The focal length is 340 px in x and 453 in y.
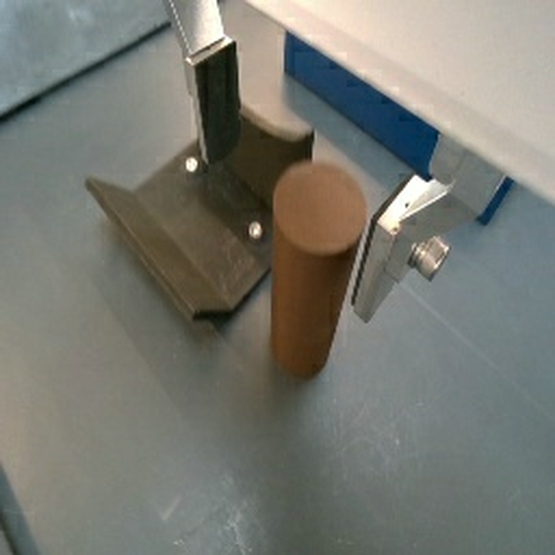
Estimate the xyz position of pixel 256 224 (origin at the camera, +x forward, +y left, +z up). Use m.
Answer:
(0.253, 0.011, 0.030)

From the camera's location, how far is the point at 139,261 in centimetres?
25.3

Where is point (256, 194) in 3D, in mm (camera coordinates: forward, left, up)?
(274, 12, 51)

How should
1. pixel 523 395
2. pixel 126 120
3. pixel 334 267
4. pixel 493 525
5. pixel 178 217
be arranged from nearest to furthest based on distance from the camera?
pixel 334 267, pixel 493 525, pixel 523 395, pixel 178 217, pixel 126 120

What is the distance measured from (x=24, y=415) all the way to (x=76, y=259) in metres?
0.088

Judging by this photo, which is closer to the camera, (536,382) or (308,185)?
(308,185)

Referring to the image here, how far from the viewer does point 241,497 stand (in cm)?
18.7

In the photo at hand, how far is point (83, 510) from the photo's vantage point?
0.603 ft

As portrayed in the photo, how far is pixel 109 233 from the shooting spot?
0.264 meters

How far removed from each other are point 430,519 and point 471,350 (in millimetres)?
90

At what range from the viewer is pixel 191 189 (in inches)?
10.83

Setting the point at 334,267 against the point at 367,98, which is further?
the point at 367,98

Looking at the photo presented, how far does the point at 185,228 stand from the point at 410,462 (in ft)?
0.634

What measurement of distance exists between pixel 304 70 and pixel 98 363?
275 millimetres

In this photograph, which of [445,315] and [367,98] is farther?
[367,98]

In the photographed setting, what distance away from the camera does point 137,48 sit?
0.374 meters

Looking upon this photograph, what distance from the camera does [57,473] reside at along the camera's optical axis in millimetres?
191

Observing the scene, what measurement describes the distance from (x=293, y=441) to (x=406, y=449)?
67mm

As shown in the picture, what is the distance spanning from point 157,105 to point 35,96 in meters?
0.122

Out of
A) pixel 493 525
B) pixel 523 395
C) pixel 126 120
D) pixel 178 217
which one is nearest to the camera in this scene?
pixel 493 525

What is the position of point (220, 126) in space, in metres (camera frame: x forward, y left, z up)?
(0.159, 0.024, 0.053)

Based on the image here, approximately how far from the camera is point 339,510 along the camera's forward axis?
0.609 ft

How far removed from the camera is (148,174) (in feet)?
0.959
